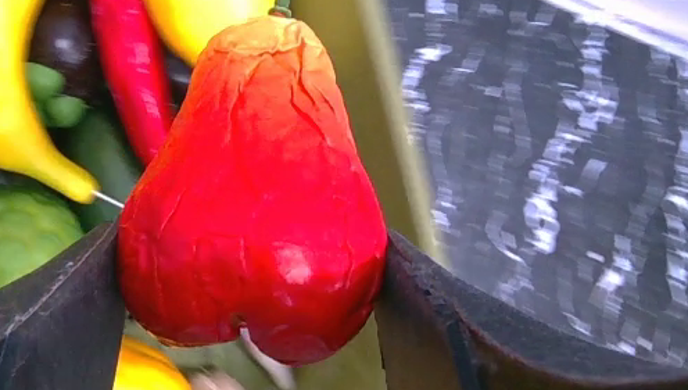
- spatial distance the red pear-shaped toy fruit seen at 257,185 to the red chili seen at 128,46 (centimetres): 17
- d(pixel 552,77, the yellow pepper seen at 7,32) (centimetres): 42
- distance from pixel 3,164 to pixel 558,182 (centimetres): 42
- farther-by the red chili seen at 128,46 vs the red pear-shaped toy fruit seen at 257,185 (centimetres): 13
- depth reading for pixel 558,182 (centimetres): 51
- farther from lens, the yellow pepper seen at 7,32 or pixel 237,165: yellow pepper seen at 7,32
